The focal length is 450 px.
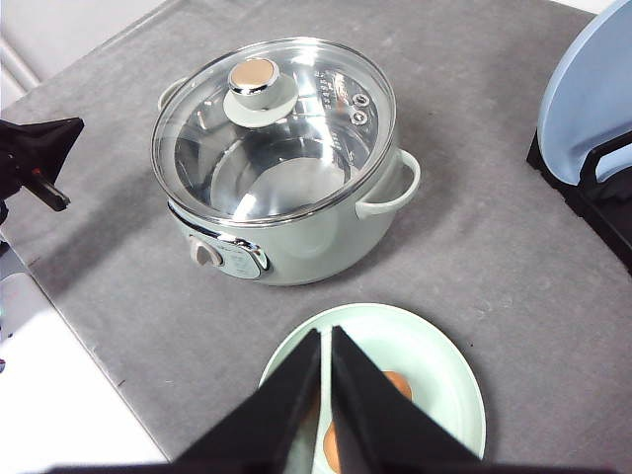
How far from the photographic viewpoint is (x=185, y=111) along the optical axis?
478 mm

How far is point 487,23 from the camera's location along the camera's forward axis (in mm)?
673

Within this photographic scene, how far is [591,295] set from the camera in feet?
1.437

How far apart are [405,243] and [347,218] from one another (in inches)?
4.88

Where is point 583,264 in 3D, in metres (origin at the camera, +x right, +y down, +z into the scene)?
(0.262, 0.029, 0.456)

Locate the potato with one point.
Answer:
(397,383)

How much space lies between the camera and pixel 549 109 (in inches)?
15.90

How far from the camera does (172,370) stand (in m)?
0.463

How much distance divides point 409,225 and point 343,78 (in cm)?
17.7

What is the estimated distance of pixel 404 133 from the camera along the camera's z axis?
0.584m

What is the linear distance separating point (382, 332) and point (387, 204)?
0.444 ft

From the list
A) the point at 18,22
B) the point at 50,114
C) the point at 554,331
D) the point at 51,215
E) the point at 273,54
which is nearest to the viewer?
the point at 554,331

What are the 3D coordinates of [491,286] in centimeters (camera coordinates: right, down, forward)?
(17.0, 5.2, 45.8)

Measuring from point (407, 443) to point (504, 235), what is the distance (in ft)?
1.490

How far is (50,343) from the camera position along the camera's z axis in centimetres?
50.3

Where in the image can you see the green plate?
[434, 356]

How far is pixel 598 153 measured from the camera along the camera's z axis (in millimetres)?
438

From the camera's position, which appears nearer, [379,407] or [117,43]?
[379,407]

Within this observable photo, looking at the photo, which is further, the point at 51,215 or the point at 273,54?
the point at 51,215
